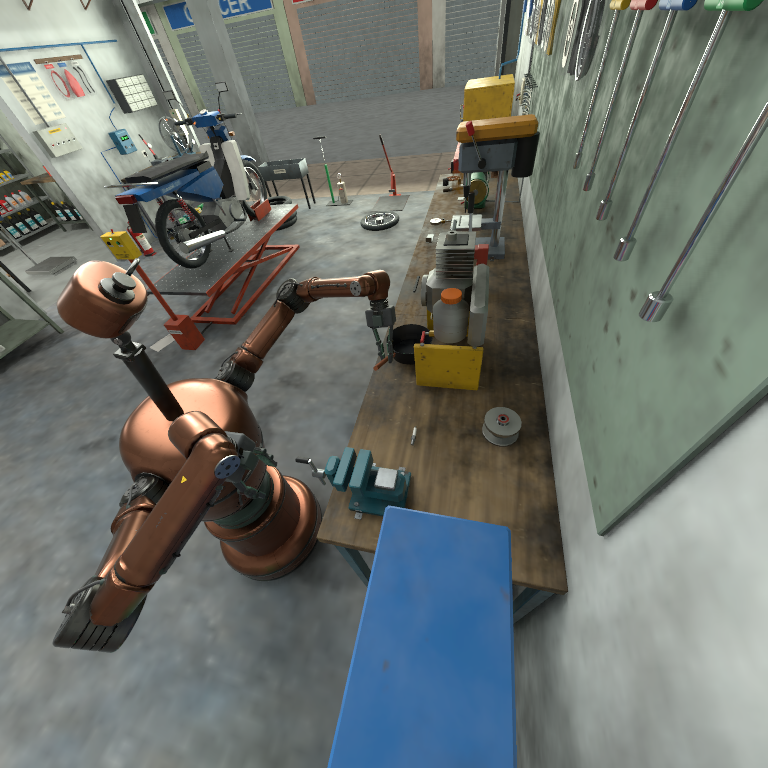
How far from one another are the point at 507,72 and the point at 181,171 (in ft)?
13.427

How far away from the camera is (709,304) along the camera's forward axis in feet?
1.286

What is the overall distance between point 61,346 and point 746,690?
4991 mm

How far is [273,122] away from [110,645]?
1615.9 cm

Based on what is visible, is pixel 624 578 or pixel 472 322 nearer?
pixel 624 578

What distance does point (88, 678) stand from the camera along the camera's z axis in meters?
1.500

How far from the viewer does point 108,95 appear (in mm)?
4461

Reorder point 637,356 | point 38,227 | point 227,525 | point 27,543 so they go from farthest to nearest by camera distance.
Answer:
point 38,227, point 27,543, point 227,525, point 637,356

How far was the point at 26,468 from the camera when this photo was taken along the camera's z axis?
239.1 cm

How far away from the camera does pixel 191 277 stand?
121.42 inches

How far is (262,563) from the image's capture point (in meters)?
1.558

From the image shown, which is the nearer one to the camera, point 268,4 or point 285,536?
point 285,536

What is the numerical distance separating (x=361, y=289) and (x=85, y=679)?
2.173 meters

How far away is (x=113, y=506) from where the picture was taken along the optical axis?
2088mm

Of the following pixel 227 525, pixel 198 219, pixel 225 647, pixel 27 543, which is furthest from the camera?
pixel 198 219

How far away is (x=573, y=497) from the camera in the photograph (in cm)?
82.5

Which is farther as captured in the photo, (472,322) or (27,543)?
(27,543)

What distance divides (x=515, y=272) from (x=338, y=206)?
4446 mm

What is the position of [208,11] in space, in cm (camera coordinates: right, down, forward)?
(-304.8, -647.0, 562.3)

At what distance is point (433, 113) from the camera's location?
377.72 inches

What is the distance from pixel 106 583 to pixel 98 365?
3541 millimetres

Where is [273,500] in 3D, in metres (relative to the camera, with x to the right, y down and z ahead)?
(-0.504, 0.531, 1.476)

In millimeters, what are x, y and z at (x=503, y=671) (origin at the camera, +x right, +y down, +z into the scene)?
(87, 208, 235)
